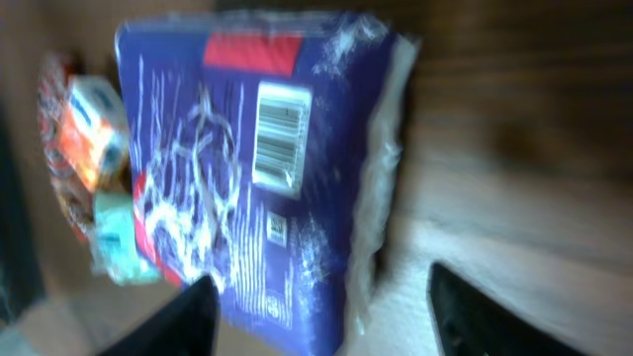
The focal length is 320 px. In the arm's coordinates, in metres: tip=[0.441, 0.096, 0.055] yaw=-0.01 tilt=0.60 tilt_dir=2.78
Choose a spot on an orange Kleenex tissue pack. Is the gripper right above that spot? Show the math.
Orange Kleenex tissue pack: at (93, 132)
Spot straight below the gripper: (339, 271)
Error right in the image ≈ -0.207 m
Error up in the image ≈ 0.033 m
Image right, in the arm's axes = (cos(yaw), sin(yaw)) = (cos(-0.01), sin(-0.01)) = (1.000, -0.010)
Image up, in the arm's axes = (-sin(yaw), cos(yaw)) = (0.010, 1.000)
Move = error right × image right + error up × image up = -0.207 × (1.000, -0.010) + 0.033 × (0.010, 1.000) = (-0.207, 0.035) m
Target = tip + move = (0.441, 0.096) + (-0.207, 0.035) = (0.234, 0.131) m
Length of the move = √((-0.207)² + 0.035²) = 0.210 m
Lined up (within 0.02 m)? 0.210 ≥ 0.02, so no
